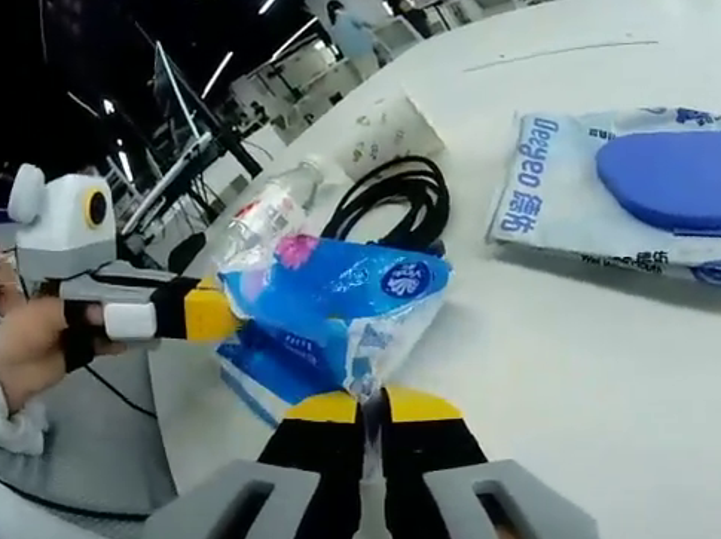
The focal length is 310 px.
Give the depth of pixel <269, 12> relative to the camera. I need it in inches. Leave out the unit.
147.1

Pixel <259, 300> or pixel <452, 383>, which one's closer?
pixel <452, 383>

Pixel <601, 391> or pixel <570, 324>, which one's closer?
pixel <601, 391>

closest to cam between pixel <596, 162> and pixel <439, 129>?
pixel <596, 162>

